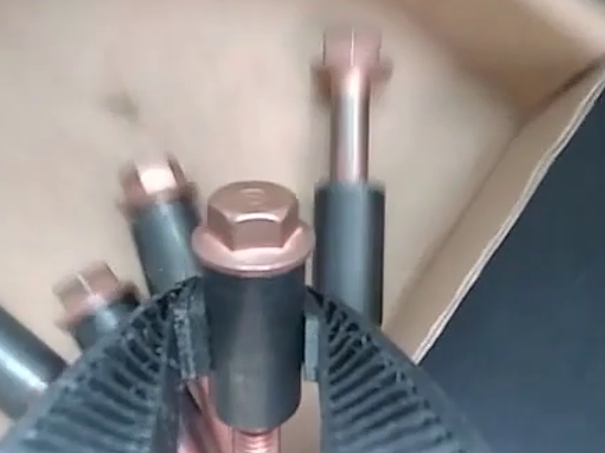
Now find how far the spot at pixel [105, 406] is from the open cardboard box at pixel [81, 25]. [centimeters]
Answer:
13.2cm.
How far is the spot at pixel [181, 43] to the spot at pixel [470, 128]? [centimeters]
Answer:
8.8cm.
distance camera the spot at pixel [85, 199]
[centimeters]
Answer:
17.8cm.
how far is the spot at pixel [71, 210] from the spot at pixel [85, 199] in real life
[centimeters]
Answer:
0.5cm.
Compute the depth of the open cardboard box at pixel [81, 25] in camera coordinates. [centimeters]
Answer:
18.6cm.
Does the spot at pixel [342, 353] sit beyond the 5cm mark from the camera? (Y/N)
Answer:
Y.
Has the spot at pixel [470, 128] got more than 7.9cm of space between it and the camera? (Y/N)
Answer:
Y.
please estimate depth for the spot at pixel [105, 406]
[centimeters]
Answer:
9.3cm.
